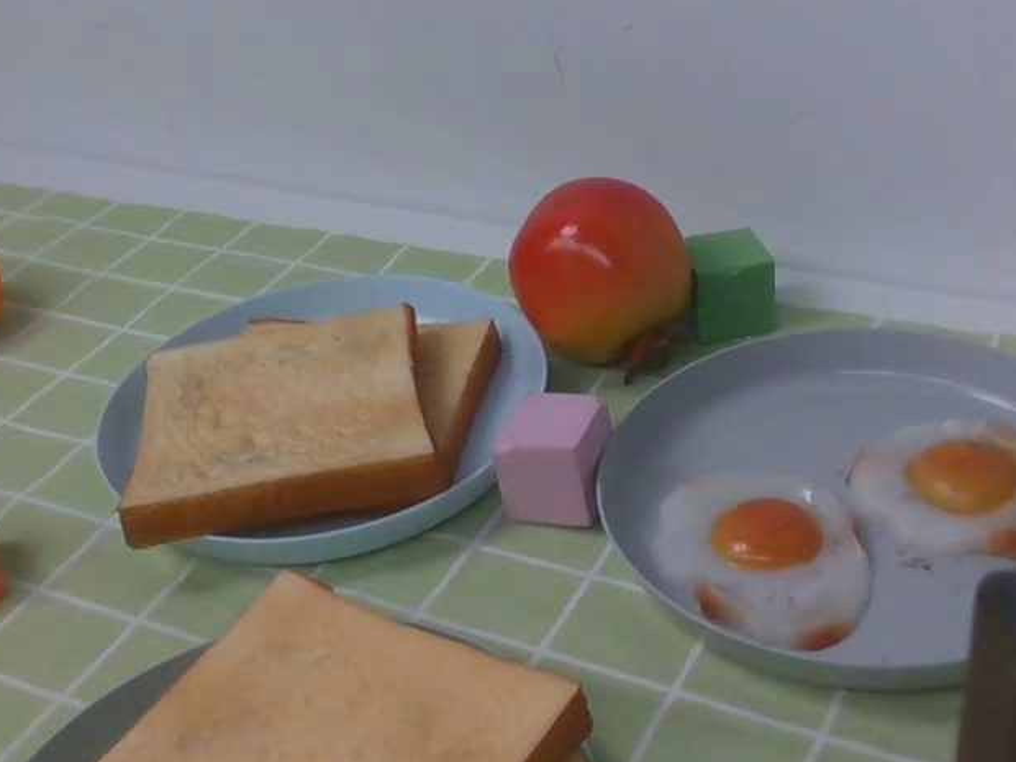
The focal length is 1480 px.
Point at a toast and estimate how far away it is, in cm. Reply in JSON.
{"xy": [285, 436], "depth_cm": 56.3}
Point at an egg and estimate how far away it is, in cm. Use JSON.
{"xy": [757, 551], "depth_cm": 51.2}
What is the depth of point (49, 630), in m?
0.543
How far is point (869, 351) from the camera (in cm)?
59.9
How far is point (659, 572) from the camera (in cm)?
51.4
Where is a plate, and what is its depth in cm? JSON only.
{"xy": [772, 407], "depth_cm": 59.1}
